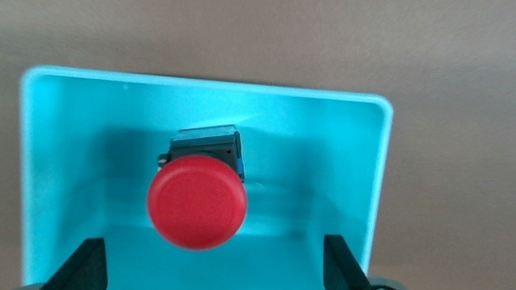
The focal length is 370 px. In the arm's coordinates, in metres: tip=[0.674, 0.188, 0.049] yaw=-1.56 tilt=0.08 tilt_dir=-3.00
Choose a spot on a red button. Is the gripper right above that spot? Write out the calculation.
Red button: pixel (196, 202)
Where the gripper would land: (221, 191)
Error right in the image ≈ -0.007 m
Error up in the image ≈ 0.028 m, ignoring height (the point only appears below the landing spot because of the viewpoint)
Image right, in the arm's axes = (cos(yaw), sin(yaw)) = (cos(-1.56), sin(-1.56)) = (0.011, -1.000)
Image up, in the arm's axes = (-sin(yaw), cos(yaw)) = (1.000, 0.011)
Move = error right × image right + error up × image up = -0.007 × (0.011, -1.000) + 0.028 × (1.000, 0.011) = (0.028, 0.007) m
Target = tip + move = (0.674, 0.188) + (0.028, 0.007) = (0.702, 0.195) m
Distance to move = √(0.028² + 0.007²) = 0.029 m
Lined up (within 0.02 m)? 0.029 ≥ 0.02, so no
